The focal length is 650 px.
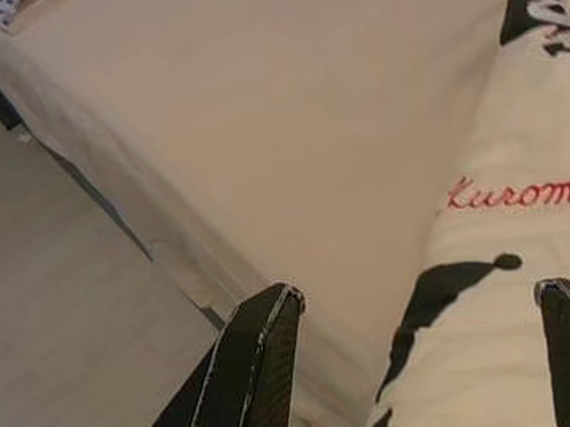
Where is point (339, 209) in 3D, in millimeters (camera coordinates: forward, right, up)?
(670, 57, 3)

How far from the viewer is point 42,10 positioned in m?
1.172

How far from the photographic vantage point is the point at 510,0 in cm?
72.4

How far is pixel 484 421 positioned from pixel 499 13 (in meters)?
0.639

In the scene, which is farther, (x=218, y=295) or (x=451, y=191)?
(x=218, y=295)

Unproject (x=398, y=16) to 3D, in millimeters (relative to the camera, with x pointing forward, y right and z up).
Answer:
(877, 152, 262)

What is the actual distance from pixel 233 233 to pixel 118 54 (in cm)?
41.5

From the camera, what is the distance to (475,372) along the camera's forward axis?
37.1cm

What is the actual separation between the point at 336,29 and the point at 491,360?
2.024ft

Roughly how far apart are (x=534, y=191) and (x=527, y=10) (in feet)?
0.835

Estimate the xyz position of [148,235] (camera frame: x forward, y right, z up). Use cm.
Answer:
(93.5, -18.3, -3.1)

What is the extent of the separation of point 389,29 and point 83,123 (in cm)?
42.2

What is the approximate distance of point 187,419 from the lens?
77 millimetres

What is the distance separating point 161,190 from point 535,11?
46.0cm

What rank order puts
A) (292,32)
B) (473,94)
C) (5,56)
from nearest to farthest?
(473,94) → (292,32) → (5,56)

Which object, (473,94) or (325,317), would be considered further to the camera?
(473,94)

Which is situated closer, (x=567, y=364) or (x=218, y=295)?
(x=567, y=364)

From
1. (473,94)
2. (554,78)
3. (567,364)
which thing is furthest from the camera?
(473,94)

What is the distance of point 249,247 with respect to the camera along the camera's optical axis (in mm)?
679

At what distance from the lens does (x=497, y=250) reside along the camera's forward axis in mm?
467

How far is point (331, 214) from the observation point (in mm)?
668

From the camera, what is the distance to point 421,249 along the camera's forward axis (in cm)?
60.6

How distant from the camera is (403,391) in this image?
40.2 cm
